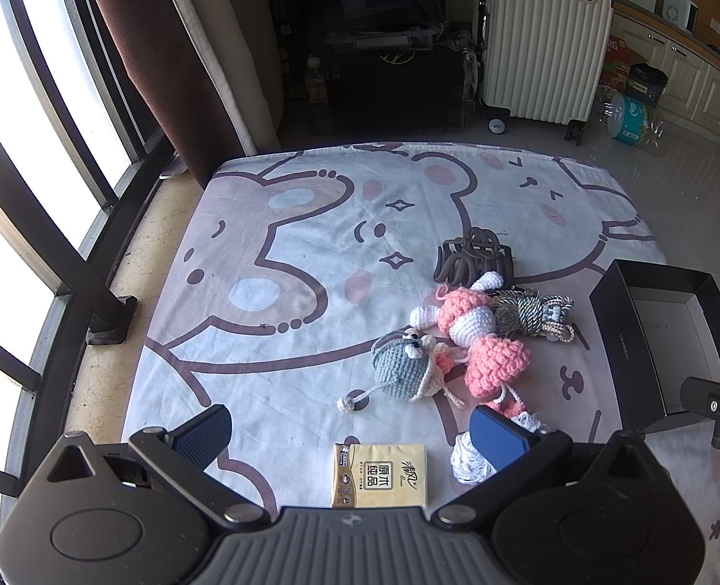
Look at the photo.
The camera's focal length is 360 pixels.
Depth-wise, pixel (342, 157) exceeds pixel (268, 277) by 5.0 inches.
Depth-wise, pixel (317, 55) exceeds pixel (488, 214) by 11.8 inches.
Depth-wise, pixel (563, 449) exceeds pixel (362, 583) by 1.4 inches.
The estimated depth of pixel (203, 455) from the camera is 4.1 inches.
The actual distance between pixel (488, 214) and pixel (362, 583) is close to 18.7 inches.
As the crow flies, pixel (342, 157) to pixel (268, 277) is 9.6 inches.
In the real scene, pixel (203, 455) and pixel (317, 55) are separated by 36.3 inches, point to point.
